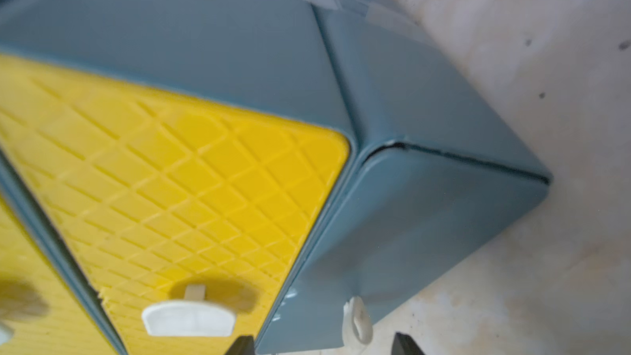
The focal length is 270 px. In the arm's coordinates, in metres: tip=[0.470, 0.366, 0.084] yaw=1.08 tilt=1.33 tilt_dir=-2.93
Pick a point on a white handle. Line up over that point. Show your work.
White handle: at (357, 321)
Spot straight below the gripper: (468, 335)
Error right in the picture ≈ -0.021 m
Error up in the picture ≈ 0.005 m
Picture right, in the arm's axes = (cos(yaw), sin(yaw)) = (cos(1.08), sin(1.08)) = (0.471, 0.882)
Picture up, in the arm's axes = (-sin(yaw), cos(yaw)) = (-0.882, 0.471)
Move = error right × picture right + error up × picture up = -0.021 × (0.471, 0.882) + 0.005 × (-0.882, 0.471) = (-0.014, -0.016) m
Target = tip + move = (0.470, 0.366) + (-0.014, -0.016) = (0.456, 0.350) m
Length of the move = √((-0.014)² + (-0.016)²) = 0.021 m
Already lined up (within 0.02 m)? 0.021 ≥ 0.02, so no
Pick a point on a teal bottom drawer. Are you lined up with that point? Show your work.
Teal bottom drawer: at (423, 233)
Spot straight below the gripper: (468, 335)
Error right in the picture ≈ 0.022 m, ignoring height (the point only appears left of the landing spot because of the viewpoint)
Error up in the picture ≈ 0.035 m
Picture right, in the arm's axes = (cos(yaw), sin(yaw)) = (cos(1.08), sin(1.08)) = (0.471, 0.882)
Picture up, in the arm's axes = (-sin(yaw), cos(yaw)) = (-0.882, 0.471)
Move = error right × picture right + error up × picture up = 0.022 × (0.471, 0.882) + 0.035 × (-0.882, 0.471) = (-0.021, 0.036) m
Target = tip + move = (0.470, 0.366) + (-0.021, 0.036) = (0.449, 0.402) m
Length of the move = √((-0.021)² + 0.036²) = 0.042 m
Lined up (within 0.02 m)? 0.042 ≥ 0.02, so no
